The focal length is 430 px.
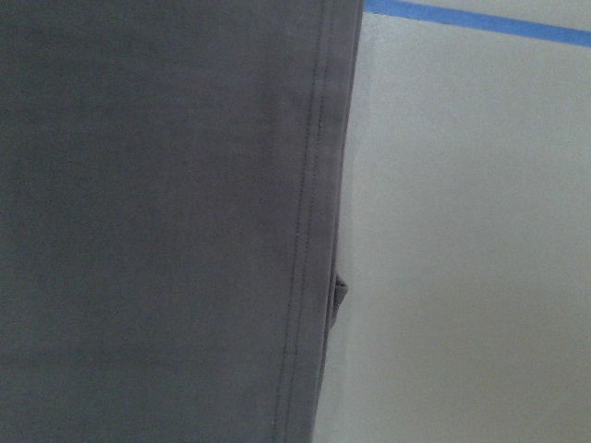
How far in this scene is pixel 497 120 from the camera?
10.25 inches

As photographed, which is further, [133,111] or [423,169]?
[423,169]

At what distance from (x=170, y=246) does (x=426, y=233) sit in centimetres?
14.6

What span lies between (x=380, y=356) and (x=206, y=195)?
0.135 meters

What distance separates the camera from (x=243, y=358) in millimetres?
232

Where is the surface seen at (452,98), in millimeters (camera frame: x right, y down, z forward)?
(93, -73, 257)

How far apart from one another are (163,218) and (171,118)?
54mm

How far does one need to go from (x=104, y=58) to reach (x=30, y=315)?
140 millimetres

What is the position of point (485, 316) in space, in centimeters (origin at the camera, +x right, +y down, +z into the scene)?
(11.3, 5.7, 25.5)

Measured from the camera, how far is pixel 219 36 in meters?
0.236

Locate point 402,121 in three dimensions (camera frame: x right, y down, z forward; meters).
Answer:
(0.062, -0.058, 0.252)

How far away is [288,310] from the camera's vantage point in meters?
0.236

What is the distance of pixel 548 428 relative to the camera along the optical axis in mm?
258

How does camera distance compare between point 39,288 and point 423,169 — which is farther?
point 423,169

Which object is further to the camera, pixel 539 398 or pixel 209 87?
pixel 539 398

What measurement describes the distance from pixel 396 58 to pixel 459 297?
14.7 centimetres

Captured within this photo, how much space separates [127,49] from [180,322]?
0.491 ft

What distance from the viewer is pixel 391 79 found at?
25.2 centimetres

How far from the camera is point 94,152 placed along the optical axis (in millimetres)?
225

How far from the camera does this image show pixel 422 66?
255 mm

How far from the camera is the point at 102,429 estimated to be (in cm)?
22.1
